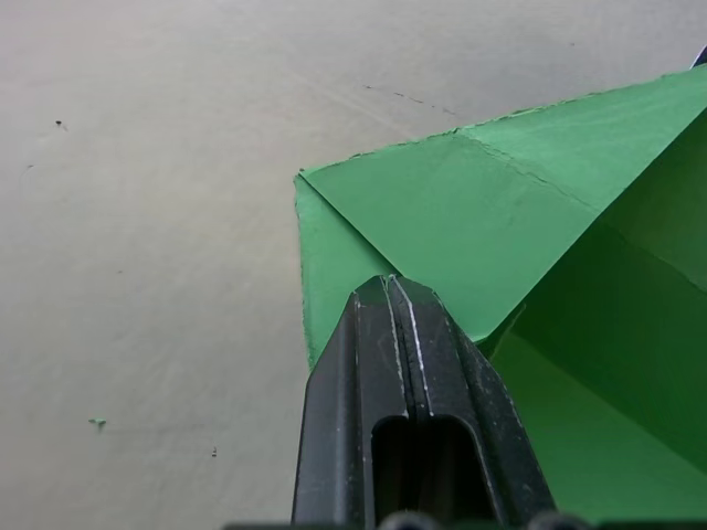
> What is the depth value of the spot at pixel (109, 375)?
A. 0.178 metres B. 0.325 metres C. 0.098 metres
C. 0.098 metres
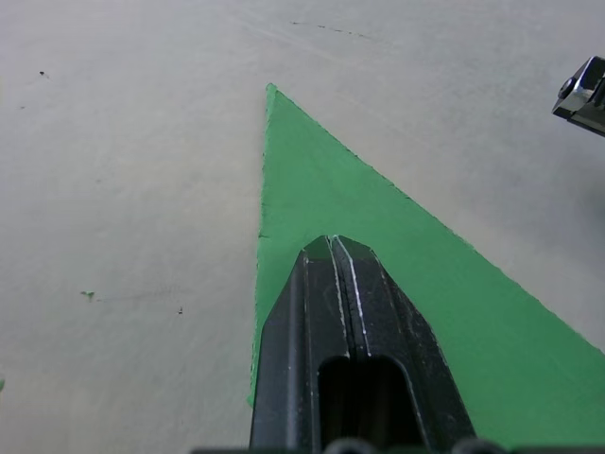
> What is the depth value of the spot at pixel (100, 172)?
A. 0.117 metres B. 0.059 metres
A. 0.117 metres
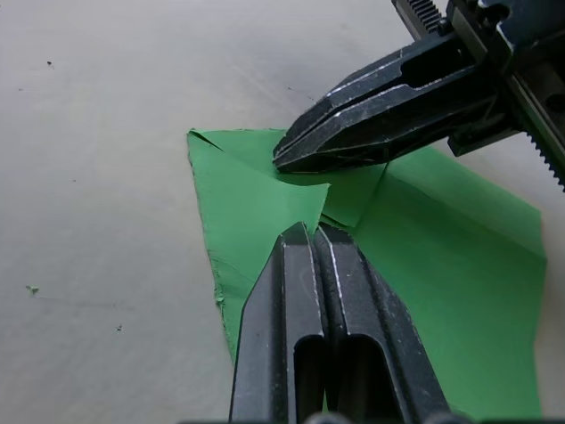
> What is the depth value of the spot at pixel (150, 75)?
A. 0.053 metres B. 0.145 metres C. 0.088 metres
B. 0.145 metres
